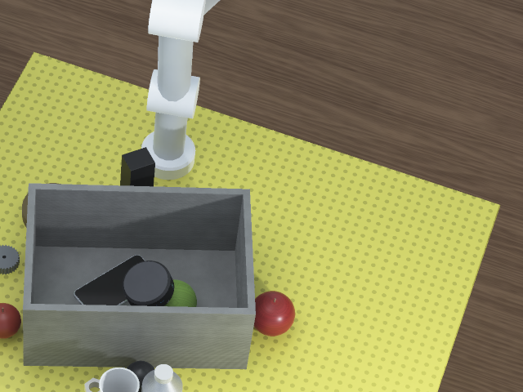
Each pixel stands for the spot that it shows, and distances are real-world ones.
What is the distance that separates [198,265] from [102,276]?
173mm

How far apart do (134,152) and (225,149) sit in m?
0.314

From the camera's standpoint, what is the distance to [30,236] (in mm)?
3109

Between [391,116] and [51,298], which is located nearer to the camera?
[51,298]

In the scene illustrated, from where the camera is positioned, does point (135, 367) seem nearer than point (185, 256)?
Yes

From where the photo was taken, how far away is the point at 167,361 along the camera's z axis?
3.161m

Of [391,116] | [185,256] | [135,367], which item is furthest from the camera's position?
[391,116]

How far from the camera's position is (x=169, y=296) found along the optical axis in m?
3.155

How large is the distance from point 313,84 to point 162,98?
60.18 inches

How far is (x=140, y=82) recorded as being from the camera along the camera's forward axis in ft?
15.451

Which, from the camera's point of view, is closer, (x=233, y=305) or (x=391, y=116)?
(x=233, y=305)

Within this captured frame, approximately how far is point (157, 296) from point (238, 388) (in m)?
0.212

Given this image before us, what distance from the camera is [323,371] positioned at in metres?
3.203

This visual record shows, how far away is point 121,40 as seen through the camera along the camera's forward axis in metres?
4.791

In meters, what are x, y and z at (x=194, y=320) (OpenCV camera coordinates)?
(-0.110, 0.205, 3.064)

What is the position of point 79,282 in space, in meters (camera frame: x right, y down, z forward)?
(-0.319, 0.153, 3.263)

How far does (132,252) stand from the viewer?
3.314 m

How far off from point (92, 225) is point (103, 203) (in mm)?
67

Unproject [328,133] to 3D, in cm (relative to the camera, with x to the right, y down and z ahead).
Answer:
(16.9, -15.7, 466.8)

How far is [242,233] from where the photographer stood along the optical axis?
320.2 cm

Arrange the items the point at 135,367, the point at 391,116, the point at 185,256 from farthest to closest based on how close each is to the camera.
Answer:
the point at 391,116 > the point at 185,256 > the point at 135,367

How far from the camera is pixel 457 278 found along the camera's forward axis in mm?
3351

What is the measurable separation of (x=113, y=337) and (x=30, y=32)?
1839 mm
